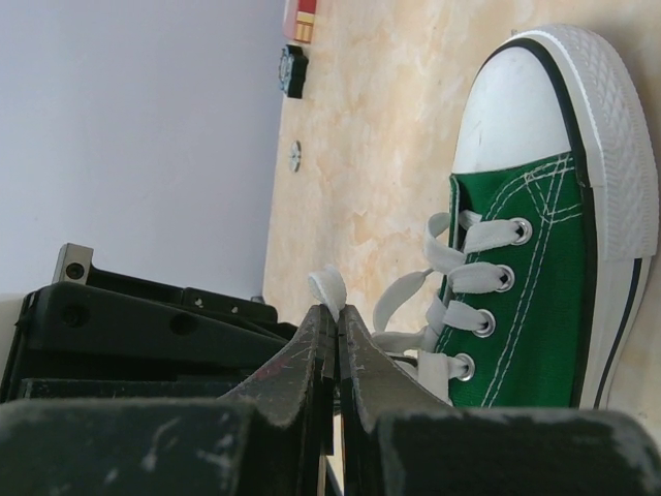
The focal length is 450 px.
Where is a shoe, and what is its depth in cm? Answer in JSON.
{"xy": [549, 222], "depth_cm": 14.8}
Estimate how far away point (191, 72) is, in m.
0.63
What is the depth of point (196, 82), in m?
0.64
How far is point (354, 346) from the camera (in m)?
0.10
